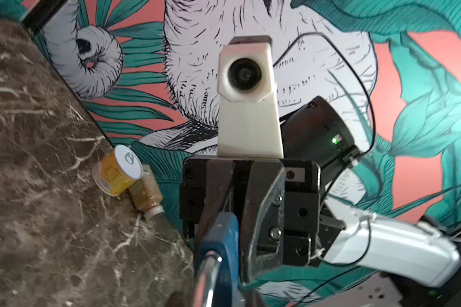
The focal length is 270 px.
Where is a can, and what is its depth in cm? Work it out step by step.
Pixel: (119, 170)
Edges: (105, 156), (129, 185)
Size in pixels = √((129 − 105)² + (185 − 156)²) = 38 px
True size ≈ 6.9 cm
Distance from the camera = focal length × true size ÷ size in pixels = 270 × 6.9 ÷ 38 = 49.0 cm
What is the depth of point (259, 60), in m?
0.174
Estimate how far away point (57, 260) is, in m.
0.369
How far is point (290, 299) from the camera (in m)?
0.781
